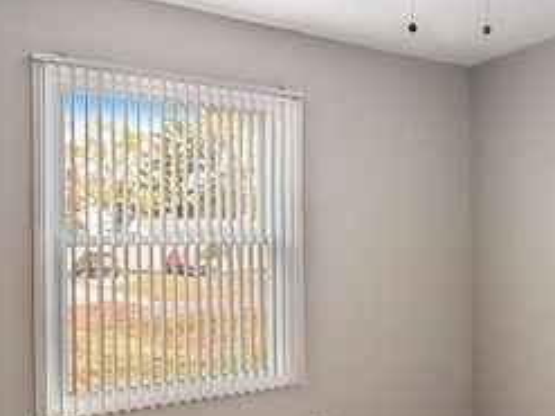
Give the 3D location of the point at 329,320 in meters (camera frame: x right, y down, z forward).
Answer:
(0.29, 0.61, 3.93)

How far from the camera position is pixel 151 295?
348 cm

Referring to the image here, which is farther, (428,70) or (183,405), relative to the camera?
(428,70)

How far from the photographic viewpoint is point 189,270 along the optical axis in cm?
357

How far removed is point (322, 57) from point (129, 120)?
1111 mm

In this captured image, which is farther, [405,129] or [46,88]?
[405,129]

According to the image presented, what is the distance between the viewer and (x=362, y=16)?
364 cm

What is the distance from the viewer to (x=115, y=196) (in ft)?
11.2

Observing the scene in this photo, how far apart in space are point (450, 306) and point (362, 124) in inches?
48.5

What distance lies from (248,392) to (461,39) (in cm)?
218

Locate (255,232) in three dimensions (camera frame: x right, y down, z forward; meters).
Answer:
(-0.09, 0.13, 3.73)

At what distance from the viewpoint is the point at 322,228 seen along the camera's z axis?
394cm

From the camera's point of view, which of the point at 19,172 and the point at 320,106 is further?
the point at 320,106

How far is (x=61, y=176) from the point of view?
11.0ft

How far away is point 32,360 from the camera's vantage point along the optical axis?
3258 mm

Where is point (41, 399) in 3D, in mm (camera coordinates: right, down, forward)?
(-926, 789, 3242)

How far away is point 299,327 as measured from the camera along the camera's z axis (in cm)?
381

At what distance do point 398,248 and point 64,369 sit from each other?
1832 millimetres

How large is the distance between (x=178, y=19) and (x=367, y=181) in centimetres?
127

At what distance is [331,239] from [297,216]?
0.25m

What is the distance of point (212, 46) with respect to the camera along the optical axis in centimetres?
371
